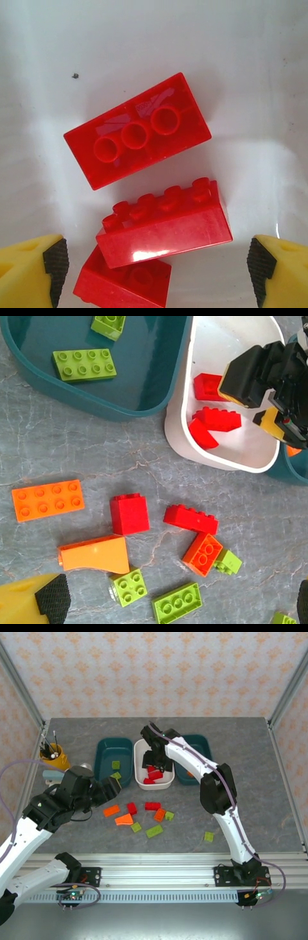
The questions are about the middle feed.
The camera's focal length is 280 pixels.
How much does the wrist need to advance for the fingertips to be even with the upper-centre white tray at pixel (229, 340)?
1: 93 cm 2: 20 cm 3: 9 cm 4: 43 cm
4

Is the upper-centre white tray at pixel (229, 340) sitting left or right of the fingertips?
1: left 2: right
2

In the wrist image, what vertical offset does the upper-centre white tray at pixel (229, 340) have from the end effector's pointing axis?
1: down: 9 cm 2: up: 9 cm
2

